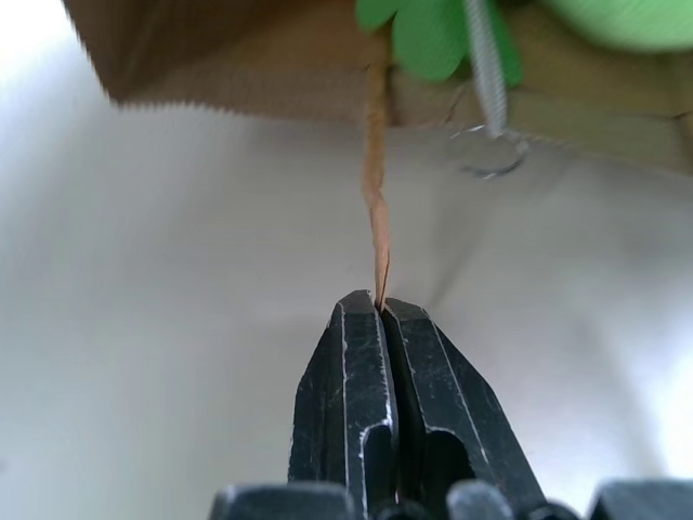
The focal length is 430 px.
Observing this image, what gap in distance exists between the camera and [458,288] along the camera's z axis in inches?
4.31

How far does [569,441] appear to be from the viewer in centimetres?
9.4

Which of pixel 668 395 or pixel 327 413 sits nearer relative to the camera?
pixel 327 413

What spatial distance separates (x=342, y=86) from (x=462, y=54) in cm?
3.2

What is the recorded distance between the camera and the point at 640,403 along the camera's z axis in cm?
9.7

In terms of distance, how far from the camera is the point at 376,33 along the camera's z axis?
0.344 ft

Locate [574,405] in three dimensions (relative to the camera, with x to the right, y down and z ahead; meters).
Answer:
(0.054, 0.033, 0.097)

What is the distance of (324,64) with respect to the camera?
0.368 feet

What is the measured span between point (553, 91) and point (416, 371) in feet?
0.257

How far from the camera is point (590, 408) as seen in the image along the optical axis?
97 millimetres

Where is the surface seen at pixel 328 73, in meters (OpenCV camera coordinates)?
(-0.003, -0.050, 0.112)

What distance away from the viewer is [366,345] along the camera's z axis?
0.071 meters

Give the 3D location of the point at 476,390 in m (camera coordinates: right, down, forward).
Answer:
(0.021, 0.020, 0.065)

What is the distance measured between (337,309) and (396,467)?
3.0 centimetres

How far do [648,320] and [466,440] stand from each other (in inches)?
2.92

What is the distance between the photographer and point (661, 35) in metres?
0.093

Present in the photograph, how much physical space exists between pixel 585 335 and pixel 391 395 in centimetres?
6.6

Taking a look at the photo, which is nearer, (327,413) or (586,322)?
(327,413)

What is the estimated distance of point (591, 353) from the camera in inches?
3.98

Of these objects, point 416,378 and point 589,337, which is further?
point 589,337

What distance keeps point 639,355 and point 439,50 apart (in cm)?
8.6
